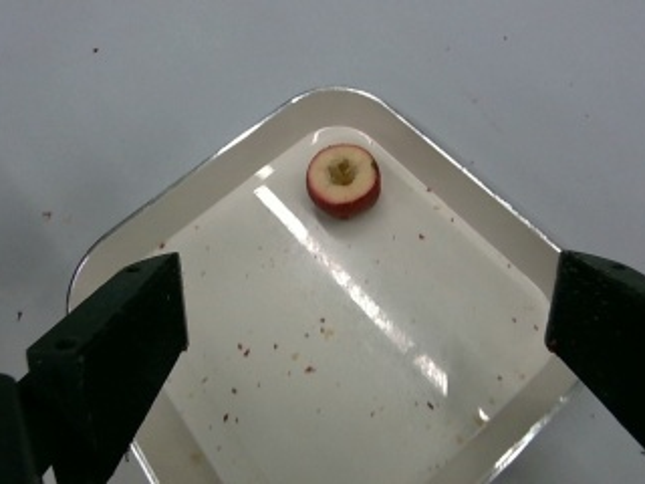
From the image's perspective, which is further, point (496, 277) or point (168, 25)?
point (168, 25)

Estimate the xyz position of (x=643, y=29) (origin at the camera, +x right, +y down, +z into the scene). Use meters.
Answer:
(0.152, -0.101, 0.204)

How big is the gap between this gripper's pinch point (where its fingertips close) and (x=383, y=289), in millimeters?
57

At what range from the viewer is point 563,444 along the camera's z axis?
0.143m

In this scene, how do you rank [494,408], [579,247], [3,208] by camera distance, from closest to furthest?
[494,408]
[579,247]
[3,208]

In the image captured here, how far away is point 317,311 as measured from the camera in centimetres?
16.6

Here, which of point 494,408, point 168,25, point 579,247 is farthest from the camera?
point 168,25

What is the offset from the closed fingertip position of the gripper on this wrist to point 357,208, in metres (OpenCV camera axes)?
(0.004, -0.019, 0.054)

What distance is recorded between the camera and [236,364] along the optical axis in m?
0.163

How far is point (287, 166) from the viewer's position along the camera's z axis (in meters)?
0.194

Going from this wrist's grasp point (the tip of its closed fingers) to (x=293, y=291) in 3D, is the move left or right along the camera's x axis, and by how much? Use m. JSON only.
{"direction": "left", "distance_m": 0.021}

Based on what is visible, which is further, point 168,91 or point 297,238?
point 168,91

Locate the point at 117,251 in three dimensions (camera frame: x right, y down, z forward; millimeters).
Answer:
(-83, 4, 178)

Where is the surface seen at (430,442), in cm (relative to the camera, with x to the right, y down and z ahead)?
(3.6, 6.7, 14.5)

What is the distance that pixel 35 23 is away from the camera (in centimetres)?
25.8

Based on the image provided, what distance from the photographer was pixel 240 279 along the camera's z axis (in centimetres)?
17.5

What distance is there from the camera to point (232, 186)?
0.193 metres

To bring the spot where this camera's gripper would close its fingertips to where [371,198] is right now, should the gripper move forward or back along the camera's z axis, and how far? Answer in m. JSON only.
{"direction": "forward", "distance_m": 0.056}

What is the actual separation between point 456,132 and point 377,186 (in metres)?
0.055

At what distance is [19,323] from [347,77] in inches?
7.19

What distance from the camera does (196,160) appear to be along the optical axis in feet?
0.671

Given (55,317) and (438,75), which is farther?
(438,75)

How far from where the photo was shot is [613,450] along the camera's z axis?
14.1 cm

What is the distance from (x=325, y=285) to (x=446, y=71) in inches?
4.72

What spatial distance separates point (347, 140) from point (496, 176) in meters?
0.066

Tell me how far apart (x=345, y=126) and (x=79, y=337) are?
0.156 meters

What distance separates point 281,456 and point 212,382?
36mm
